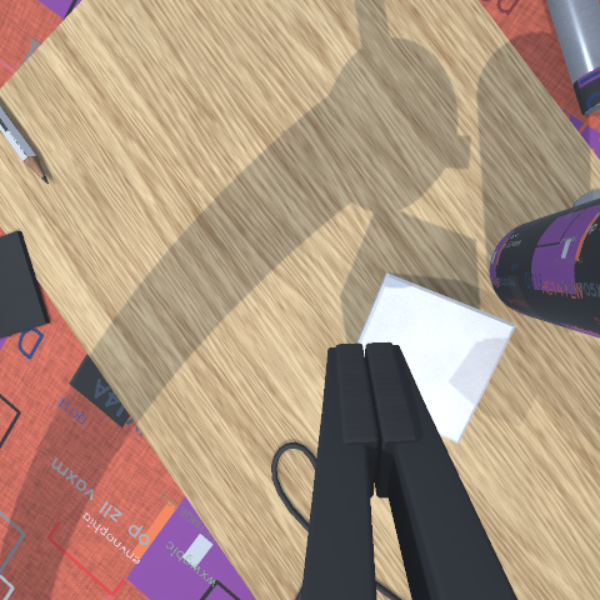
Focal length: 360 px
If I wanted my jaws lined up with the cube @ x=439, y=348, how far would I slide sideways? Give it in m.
Right: 0.041 m.
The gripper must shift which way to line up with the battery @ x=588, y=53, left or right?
Right.
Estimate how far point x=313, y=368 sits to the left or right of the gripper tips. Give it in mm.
Left: 15 mm.
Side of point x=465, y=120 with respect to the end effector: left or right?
Right.
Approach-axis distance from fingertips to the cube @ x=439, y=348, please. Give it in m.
~0.043 m.
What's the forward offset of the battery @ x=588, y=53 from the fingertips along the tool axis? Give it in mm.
~137 mm.
